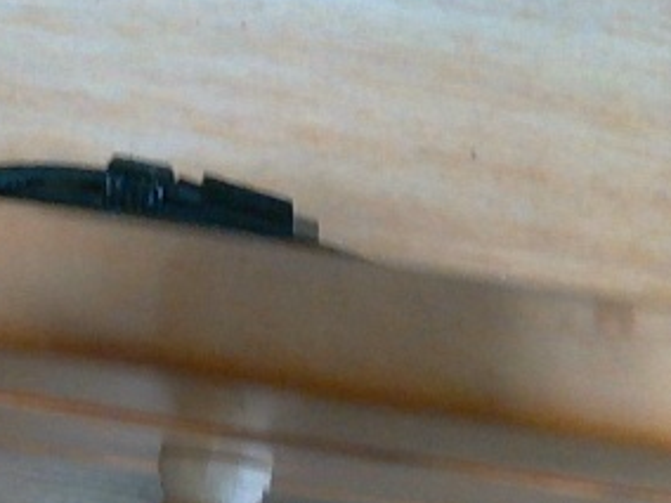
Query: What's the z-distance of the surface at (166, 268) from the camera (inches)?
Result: 3.4 in
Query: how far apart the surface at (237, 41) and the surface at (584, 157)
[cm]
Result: 7.9 cm
